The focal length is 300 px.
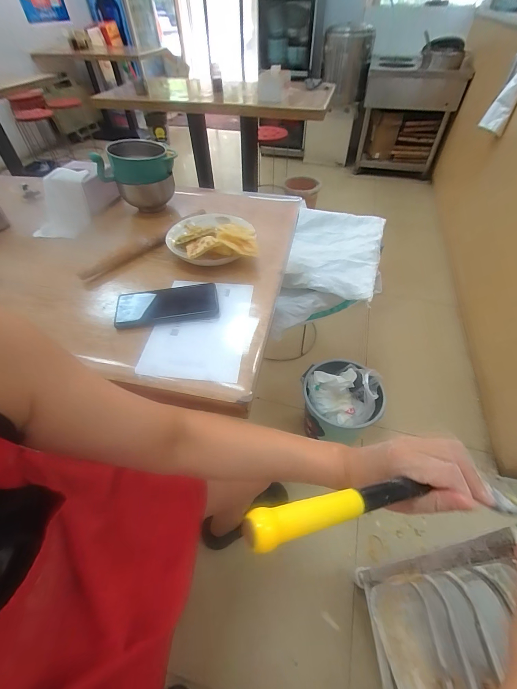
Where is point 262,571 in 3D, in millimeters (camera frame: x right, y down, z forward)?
(11, 667, 879)

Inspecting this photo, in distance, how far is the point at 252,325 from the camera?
47.7 cm

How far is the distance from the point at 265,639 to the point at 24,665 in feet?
2.21

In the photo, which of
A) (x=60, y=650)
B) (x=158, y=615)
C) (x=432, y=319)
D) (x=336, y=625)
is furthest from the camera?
(x=432, y=319)

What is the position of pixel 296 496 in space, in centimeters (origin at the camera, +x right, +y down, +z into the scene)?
(12.7, 51.3, 101.0)

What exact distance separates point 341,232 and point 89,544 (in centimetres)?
108.5

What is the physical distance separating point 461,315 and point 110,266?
1495 mm

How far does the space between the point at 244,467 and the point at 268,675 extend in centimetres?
76.7

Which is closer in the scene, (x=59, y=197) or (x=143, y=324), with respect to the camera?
(x=143, y=324)

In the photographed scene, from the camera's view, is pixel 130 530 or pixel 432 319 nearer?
pixel 130 530

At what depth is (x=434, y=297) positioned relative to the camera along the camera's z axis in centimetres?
153.6

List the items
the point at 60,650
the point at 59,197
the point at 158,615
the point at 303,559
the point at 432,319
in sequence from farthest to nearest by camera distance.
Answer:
the point at 432,319, the point at 303,559, the point at 59,197, the point at 158,615, the point at 60,650

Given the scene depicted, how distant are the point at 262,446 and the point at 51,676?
0.36 metres

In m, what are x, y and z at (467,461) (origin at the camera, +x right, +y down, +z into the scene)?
(0.195, 0.109, 0.280)

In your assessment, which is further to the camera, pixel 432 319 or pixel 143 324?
pixel 432 319

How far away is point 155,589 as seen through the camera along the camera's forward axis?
458mm

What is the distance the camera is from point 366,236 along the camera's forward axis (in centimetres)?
102.3

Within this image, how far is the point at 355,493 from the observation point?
24.5 centimetres

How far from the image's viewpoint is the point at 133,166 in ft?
2.08

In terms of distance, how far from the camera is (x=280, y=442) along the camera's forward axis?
365mm

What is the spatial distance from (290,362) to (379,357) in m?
0.51

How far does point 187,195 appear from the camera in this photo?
76.7cm

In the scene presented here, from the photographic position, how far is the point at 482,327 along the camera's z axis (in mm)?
1290
